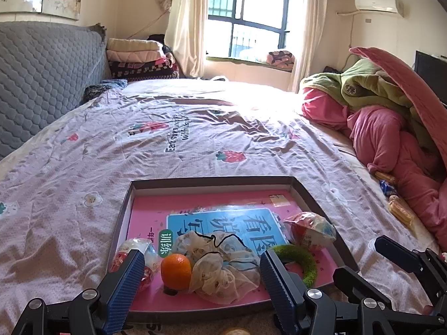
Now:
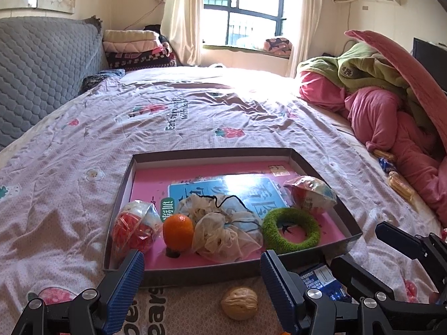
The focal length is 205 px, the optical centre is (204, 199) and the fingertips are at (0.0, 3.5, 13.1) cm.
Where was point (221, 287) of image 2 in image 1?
[217, 325]
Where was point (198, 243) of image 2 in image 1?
[196, 283]
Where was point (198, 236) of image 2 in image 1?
[195, 277]
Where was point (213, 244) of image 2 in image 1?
[210, 286]
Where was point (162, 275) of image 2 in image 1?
[159, 314]
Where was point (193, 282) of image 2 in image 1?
[189, 320]
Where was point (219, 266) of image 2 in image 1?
[216, 309]
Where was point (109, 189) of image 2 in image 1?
[107, 217]
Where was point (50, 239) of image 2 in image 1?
[48, 266]
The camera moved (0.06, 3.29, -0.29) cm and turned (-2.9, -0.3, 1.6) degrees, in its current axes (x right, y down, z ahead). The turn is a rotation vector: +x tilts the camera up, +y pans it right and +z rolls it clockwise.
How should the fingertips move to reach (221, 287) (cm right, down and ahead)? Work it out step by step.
Match in image 1: (217, 325)
Lens distortion: too large to triangulate
Estimated depth ≈ 19.4 cm
Right of the camera ≈ 1.8 cm
Down from the camera ≈ 8.9 cm
From the fingertips = (right, down, depth) − fingertips = (1.8, 8.9, 19.4) − (0.0, 3.5, 13.1) = (1.8, 5.4, 6.3) cm
Between the fingers? no
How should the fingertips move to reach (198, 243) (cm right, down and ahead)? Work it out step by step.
Match in image 1: (196, 283)
Lens distortion: too large to triangulate
Estimated depth ≈ 20.2 cm
Right of the camera = (x − centre x) × depth ÷ focal length = (198 − 204) × 20.2 ÷ 205 = -0.6 cm
Down from the camera = (y − centre y) × depth ÷ focal length = (243 − 199) × 20.2 ÷ 205 = 4.3 cm
From the fingertips = (right, down, depth) − fingertips = (-0.6, 4.3, 20.2) − (0.0, 3.5, 13.1) = (-0.6, 0.8, 7.1) cm
Between the fingers? no
